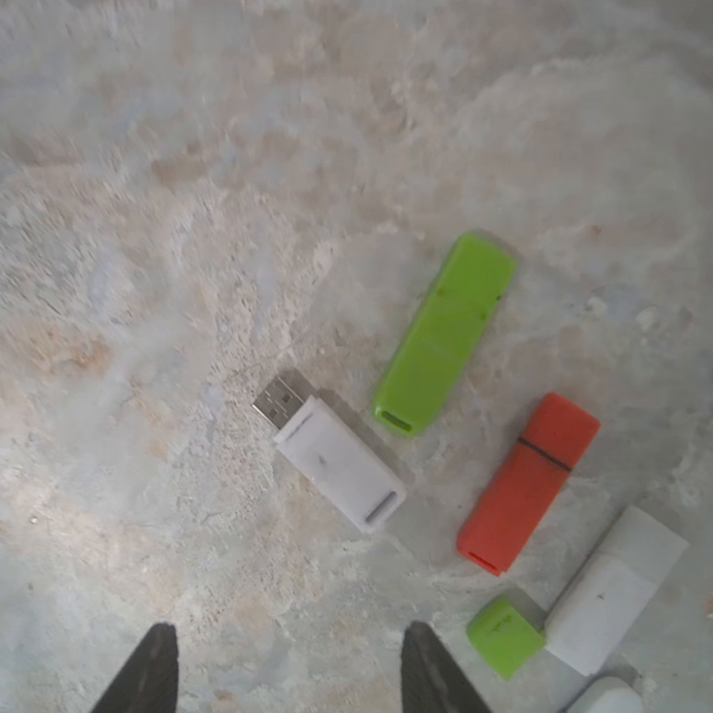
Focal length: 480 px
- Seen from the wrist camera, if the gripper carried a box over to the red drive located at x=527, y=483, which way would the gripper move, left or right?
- Right
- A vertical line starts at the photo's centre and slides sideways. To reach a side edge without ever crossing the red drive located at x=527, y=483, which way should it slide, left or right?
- Left
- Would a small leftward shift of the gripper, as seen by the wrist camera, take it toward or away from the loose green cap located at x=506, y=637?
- Away from
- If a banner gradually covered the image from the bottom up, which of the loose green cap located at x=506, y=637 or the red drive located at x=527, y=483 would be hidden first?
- The loose green cap
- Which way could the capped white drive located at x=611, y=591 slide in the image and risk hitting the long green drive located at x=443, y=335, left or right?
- Left
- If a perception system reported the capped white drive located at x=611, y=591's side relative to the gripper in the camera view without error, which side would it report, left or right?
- Right
